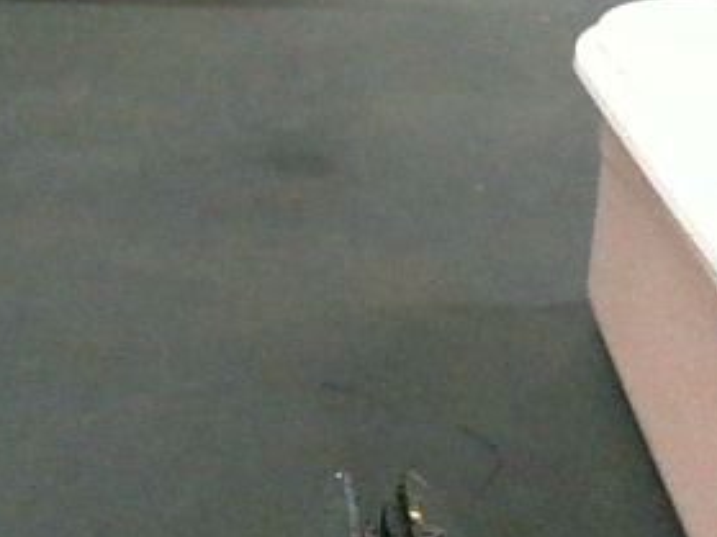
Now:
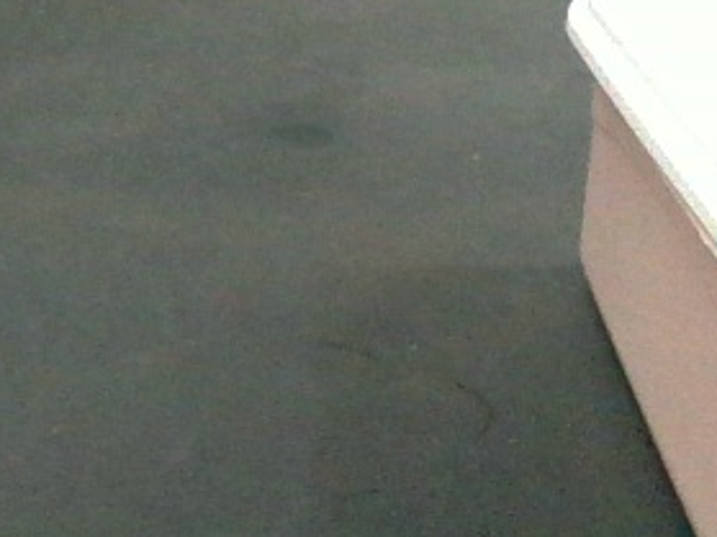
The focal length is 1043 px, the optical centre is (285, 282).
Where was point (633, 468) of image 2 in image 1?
[645, 520]
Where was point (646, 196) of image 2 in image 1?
[657, 240]
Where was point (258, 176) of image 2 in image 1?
[258, 207]
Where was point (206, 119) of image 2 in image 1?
[205, 148]
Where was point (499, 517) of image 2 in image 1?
out of view
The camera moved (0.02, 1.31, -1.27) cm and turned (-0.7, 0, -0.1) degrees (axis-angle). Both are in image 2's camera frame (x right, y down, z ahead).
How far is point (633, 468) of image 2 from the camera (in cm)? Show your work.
Same point in image 1: (645, 520)
Lens distortion: small
Without the rotation = (645, 520) rotated by (0.7, 0, 0.1) degrees = (644, 507)
Parallax in y = 507 - 468 = 39 px
Pixels from centre = 507 - 282 = 225 px
Depth = (focal length * move down - pixels from centre * move ahead) / parallax = (1043 * 1.31 - 225 * (-1.27)) / 39 = (1366.33 - (-285.75)) / 39 = 1652.08 / 39 = 42.4 cm
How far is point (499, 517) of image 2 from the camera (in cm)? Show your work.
Same point in image 1: out of view, so can't triangulate
Estimated depth ≈ 40.2 cm
